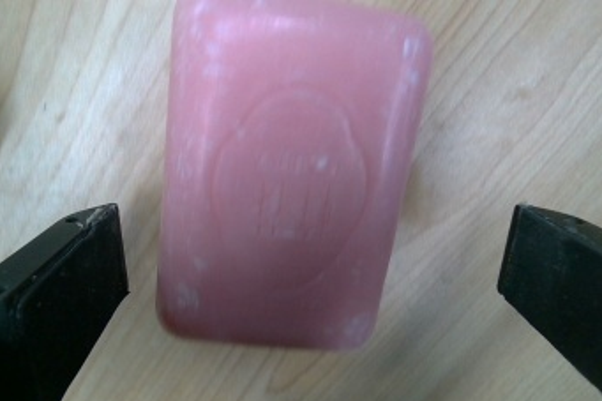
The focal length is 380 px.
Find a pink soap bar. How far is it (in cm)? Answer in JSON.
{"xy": [292, 166], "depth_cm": 7.9}
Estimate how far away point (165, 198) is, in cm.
8.3
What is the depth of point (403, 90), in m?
0.08
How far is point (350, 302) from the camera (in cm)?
8.8
